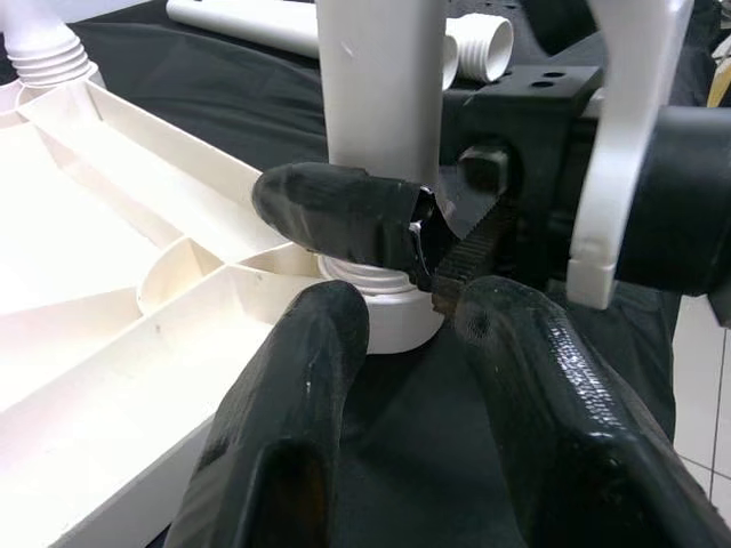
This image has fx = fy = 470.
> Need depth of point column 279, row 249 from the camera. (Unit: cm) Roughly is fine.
around 18 cm
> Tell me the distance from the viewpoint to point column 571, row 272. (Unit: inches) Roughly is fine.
around 4 in
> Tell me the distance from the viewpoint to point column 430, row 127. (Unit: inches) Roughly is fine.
around 6 in
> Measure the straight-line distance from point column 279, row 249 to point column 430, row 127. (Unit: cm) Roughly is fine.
around 8 cm
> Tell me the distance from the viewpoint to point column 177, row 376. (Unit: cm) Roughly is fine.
around 17 cm
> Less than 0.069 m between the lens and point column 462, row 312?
no
